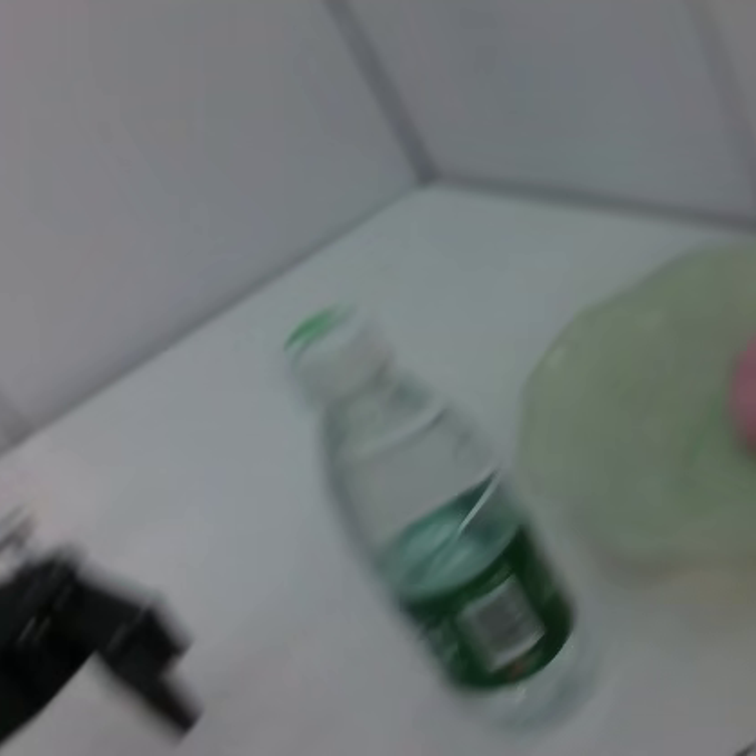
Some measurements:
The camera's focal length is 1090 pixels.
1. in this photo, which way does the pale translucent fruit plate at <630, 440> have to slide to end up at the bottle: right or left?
Left.
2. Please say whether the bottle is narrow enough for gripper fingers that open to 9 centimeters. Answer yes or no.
Yes.
